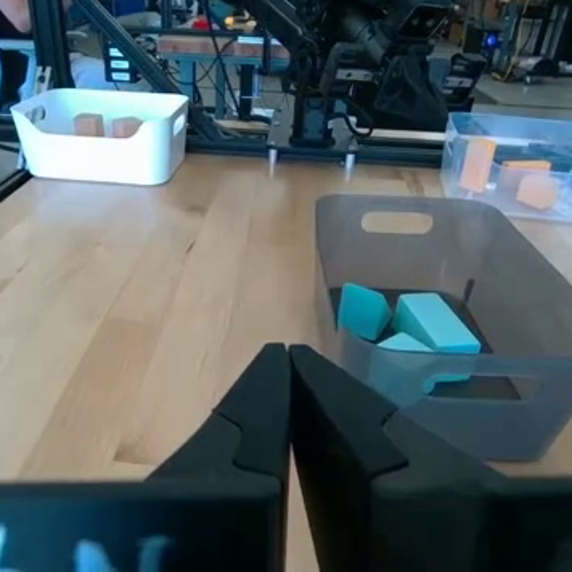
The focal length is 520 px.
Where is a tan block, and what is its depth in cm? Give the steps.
Position in the image: (540, 187)
Edges: (518, 192), (558, 192)
Apparent size = 558 - 518 = 40 px
Real size ~ 4.3 cm
Distance = focal length * real size / apparent size = 520 * 4.3 / 40 = 55.9 cm
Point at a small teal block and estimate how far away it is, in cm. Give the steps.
Position in the image: (426, 320)
Edges: (396, 302), (480, 344)
Apparent size = sqrt((480 - 396)**2 + (344 - 302)**2) = 94 px
Real size ~ 6.3 cm
Distance = focal length * real size / apparent size = 520 * 6.3 / 94 = 34.9 cm
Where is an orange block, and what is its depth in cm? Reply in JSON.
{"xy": [476, 169], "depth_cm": 58.8}
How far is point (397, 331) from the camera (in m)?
0.374
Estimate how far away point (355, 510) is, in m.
0.066
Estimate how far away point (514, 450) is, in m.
0.289
